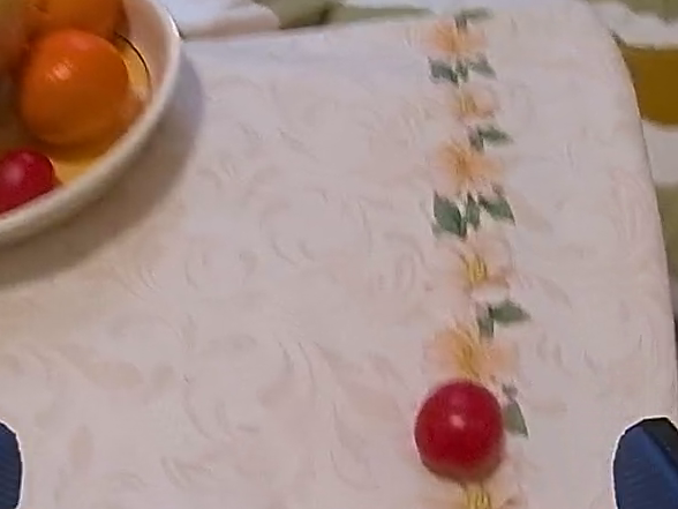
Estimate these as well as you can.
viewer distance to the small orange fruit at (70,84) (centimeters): 30.6
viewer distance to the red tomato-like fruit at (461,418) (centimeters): 22.9
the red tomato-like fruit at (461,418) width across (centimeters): 3.0
